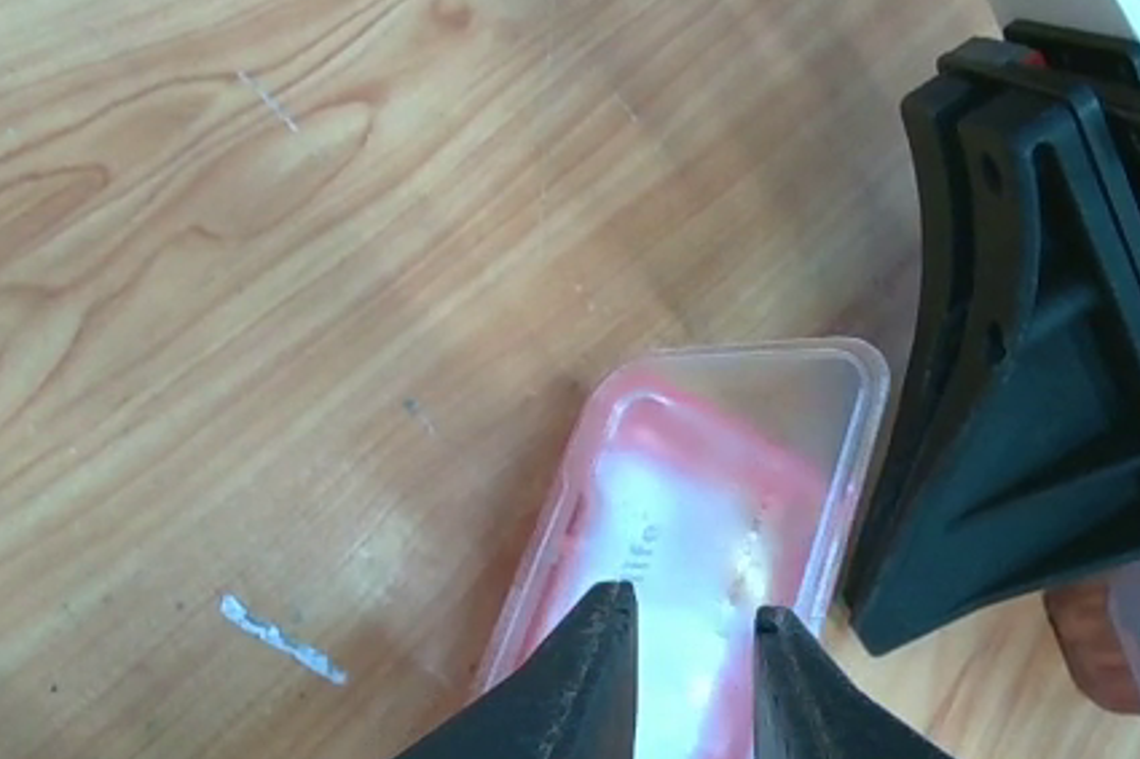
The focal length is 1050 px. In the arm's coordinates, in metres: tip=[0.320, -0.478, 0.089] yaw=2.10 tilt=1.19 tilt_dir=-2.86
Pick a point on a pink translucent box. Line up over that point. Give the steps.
Pink translucent box: pixel (714, 462)
Going straight down, the gripper lands at: (501, 649)
Gap right in the picture ≈ 0.041 m
Gap up in the picture ≈ 0.042 m
Picture right, in the arm's axes = (cos(yaw), sin(yaw)) = (cos(2.10), sin(2.10)) = (-0.505, 0.863)
Picture up, in the arm's axes = (-sin(yaw), cos(yaw)) = (-0.863, -0.505)
Move = gap right × picture right + gap up × picture up = 0.041 × (-0.505, 0.863) + 0.042 × (-0.863, -0.505) = (-0.057, 0.014) m
Goal = tip + move = (0.320, -0.478) + (-0.057, 0.014) = (0.263, -0.464) m
Length of the move = √((-0.057)² + 0.014²) = 0.059 m
Lined up before the move (within 0.02 m)? 0.059 ≥ 0.02, so no
